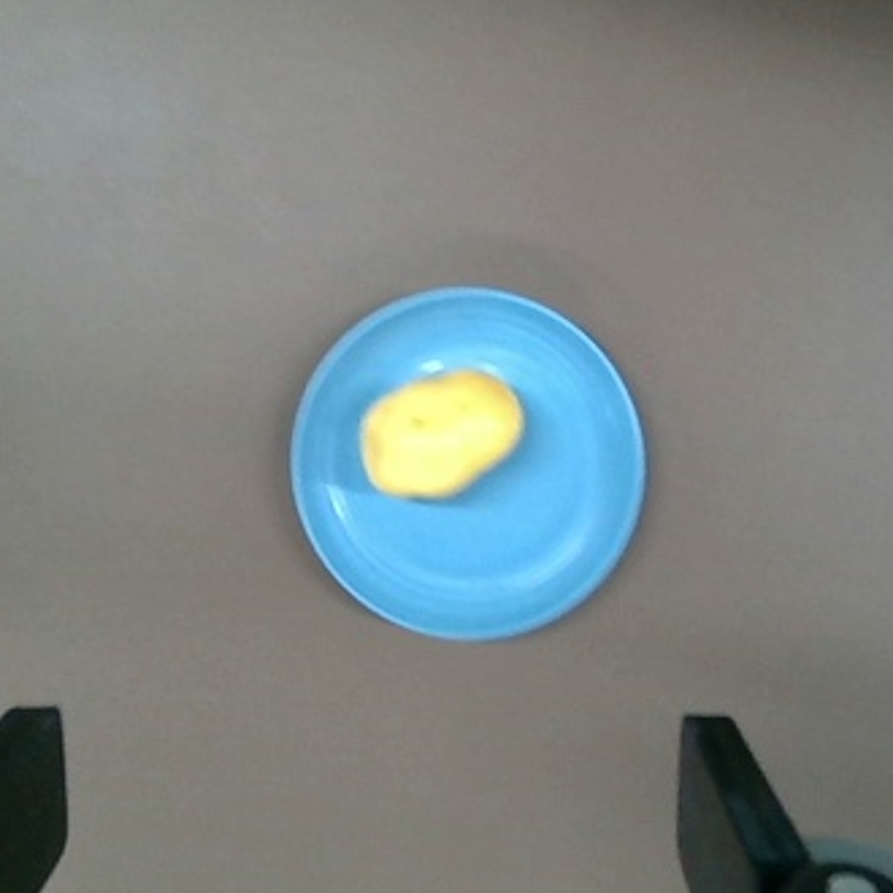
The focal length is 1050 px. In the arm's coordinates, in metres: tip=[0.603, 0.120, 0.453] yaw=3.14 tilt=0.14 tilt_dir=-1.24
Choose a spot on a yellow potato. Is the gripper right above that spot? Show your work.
Yellow potato: at (439, 431)
Spot straight below the gripper: (459, 476)
Offset right in the picture ≈ -0.010 m
Offset up in the picture ≈ 0.025 m
Picture right, in the arm's axes = (cos(yaw), sin(yaw)) = (cos(3.14), sin(3.14)) = (-1.000, 0.002)
Picture up, in the arm's axes = (-sin(yaw), cos(yaw)) = (-0.002, -1.000)
Move = offset right × picture right + offset up × picture up = -0.010 × (-1.000, 0.002) + 0.025 × (-0.002, -1.000) = (0.010, -0.025) m
Target = tip + move = (0.603, 0.120) + (0.010, -0.025) = (0.613, 0.095) m
Distance to move = √(0.010² + (-0.025)²) = 0.027 m
Lined up (within 0.02 m)? 0.027 ≥ 0.02, so no
